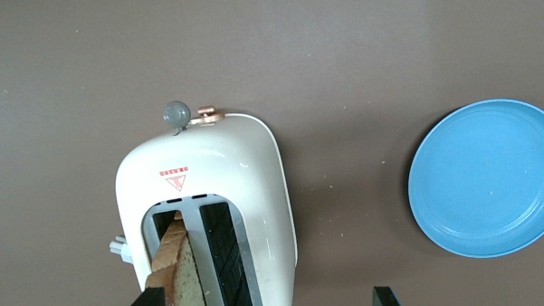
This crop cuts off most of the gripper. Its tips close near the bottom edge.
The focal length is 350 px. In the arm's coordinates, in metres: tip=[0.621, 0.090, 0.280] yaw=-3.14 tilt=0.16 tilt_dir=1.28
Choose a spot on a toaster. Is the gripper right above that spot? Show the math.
Toaster: at (253, 203)
Where the gripper would land: (294, 156)
Offset right in the picture ≈ -0.027 m
Offset up in the picture ≈ -0.002 m
Picture right, in the arm's axes = (cos(yaw), sin(yaw)) = (cos(-3.14), sin(-3.14)) = (-1.000, -0.002)
Picture up, in the arm's axes = (-sin(yaw), cos(yaw)) = (0.002, -1.000)
Move = offset right · picture right + offset up · picture up = -0.027 · (-1.000, -0.002) + (-0.002) · (0.002, -1.000) = (0.027, 0.002) m
Target = tip + move = (0.621, 0.090) + (0.027, 0.002) = (0.648, 0.092) m
Distance to move = √(0.027² + 0.002²) = 0.027 m
Lined up (within 0.02 m)? 0.027 ≥ 0.02, so no
